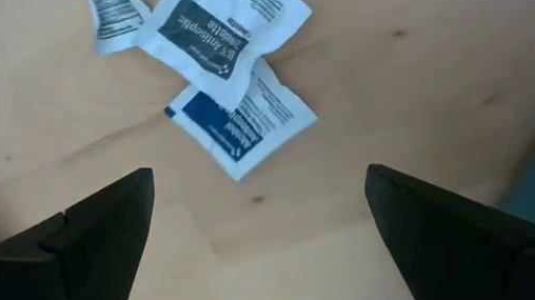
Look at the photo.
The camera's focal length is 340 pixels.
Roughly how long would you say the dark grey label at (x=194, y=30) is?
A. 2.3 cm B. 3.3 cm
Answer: B.
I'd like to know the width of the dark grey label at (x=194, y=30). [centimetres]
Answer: 1.8 cm
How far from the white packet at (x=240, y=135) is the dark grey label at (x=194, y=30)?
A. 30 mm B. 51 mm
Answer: B.
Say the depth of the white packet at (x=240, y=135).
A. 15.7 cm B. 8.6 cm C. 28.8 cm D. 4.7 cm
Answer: A.
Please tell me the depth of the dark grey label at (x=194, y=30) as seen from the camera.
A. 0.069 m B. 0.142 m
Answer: B.
